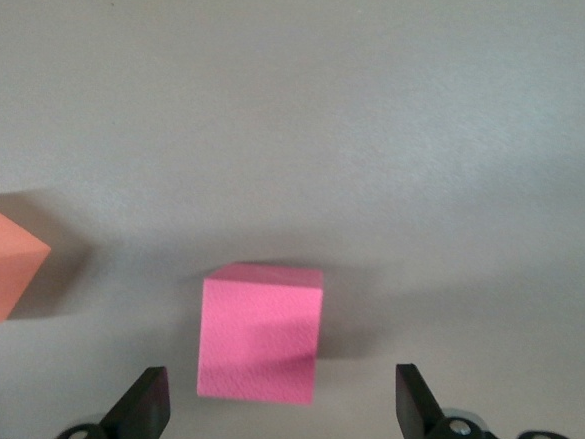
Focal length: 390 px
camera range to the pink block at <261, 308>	19.0 centimetres.
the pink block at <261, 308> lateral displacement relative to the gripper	1.2 centimetres left.
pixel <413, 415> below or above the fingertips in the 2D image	Below.
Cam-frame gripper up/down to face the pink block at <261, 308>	Up.
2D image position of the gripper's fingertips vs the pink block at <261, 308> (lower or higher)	Lower.
